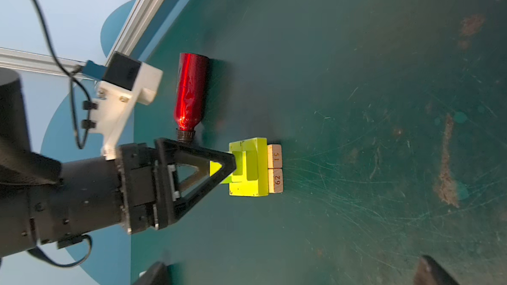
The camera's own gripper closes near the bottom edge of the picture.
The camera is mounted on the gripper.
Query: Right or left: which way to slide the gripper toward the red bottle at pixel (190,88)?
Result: left
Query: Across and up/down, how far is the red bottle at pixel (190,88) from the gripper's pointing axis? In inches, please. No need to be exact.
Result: left 6 in, down 4 in
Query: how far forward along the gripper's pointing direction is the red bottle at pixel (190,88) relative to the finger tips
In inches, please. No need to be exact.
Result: about 15 in
